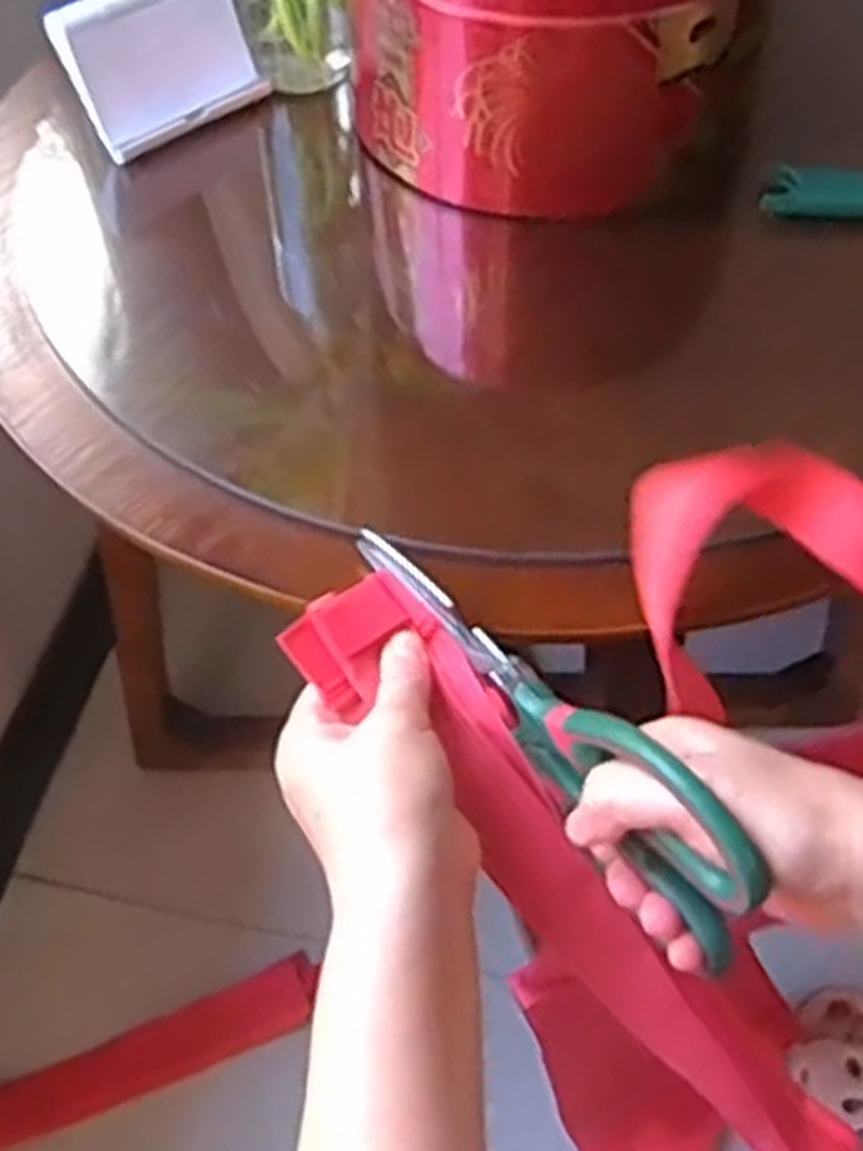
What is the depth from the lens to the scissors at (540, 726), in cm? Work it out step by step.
Opposite edges: (361, 531), (738, 955)
Physical span parallel to the image plane ≈ 19.5 cm
Span in the image = √((738 - 361)² + (955 - 531)²) = 567 px
Focal length ≈ 1230 px
Depth = focal length · physical span / span in the image = 1230 · 19.5 / 567 = 42.3 cm
